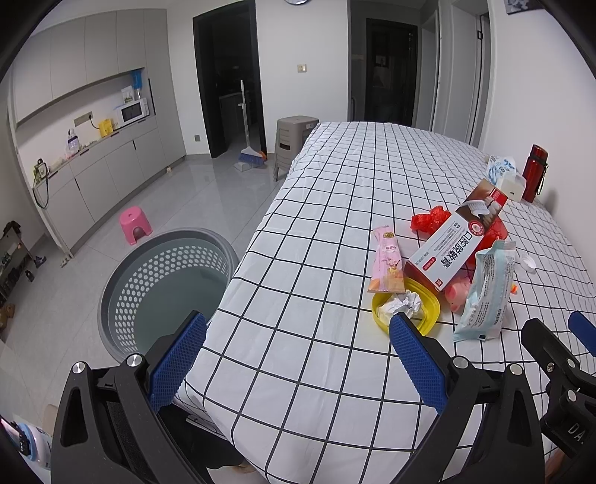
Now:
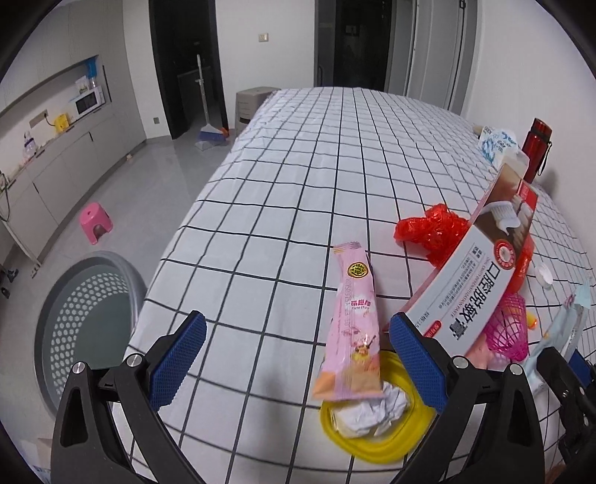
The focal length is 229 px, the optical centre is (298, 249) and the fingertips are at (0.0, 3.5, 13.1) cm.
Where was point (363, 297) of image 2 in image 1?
[392, 245]
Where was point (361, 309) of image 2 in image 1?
[391, 250]
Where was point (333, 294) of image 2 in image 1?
[374, 252]
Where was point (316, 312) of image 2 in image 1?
[364, 261]
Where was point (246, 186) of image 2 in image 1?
[312, 193]
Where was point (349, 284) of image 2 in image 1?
[384, 240]
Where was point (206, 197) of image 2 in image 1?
[284, 197]
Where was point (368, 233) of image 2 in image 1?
[394, 225]
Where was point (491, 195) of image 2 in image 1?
[470, 197]
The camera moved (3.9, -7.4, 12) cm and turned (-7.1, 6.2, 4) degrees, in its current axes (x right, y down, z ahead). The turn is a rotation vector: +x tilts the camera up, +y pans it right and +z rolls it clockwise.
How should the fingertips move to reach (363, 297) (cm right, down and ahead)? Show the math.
Same point in image 1: (392, 245)
Lens distortion: small
Without the rotation = (392, 245) rotated by (7.1, -6.2, -4) degrees = (364, 212)
Shift in y = 212 - 297 = -85 px
Pixels from centre = 212 - 249 = -37 px
Depth = (focal length · move down - pixels from centre · move ahead) / shift = (229 · (-7.4) - (-37) · 12) / (-85) = (-1694.6 - (-444)) / (-85) = -1250.6 / (-85) = 14.7 cm
Right of the camera ≈ 4.4 cm
Down from the camera ≈ 3.2 cm
From the fingertips = (right, down, depth) - fingertips = (4.4, 3.2, 14.7) - (0.0, 3.5, 13.1) = (4.4, -0.3, 1.6) cm
Between the fingers? no
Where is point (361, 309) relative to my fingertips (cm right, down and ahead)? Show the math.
Same point in image 1: (391, 250)
Lens distortion: small
Without the rotation = (391, 250) rotated by (7.1, -6.2, -4) degrees = (363, 216)
Shift in y = 216 - 309 = -93 px
Pixels from centre = 216 - 249 = -33 px
Depth = (focal length · move down - pixels from centre · move ahead) / shift = (229 · (-7.4) - (-33) · 12) / (-93) = (-1694.6 - (-396)) / (-93) = -1298.6 / (-93) = 14.0 cm
Right of the camera ≈ 4.0 cm
Down from the camera ≈ 3.9 cm
From the fingertips = (right, down, depth) - fingertips = (4.0, 3.9, 14.0) - (0.0, 3.5, 13.1) = (4.0, 0.4, 0.9) cm
Between the fingers? maybe
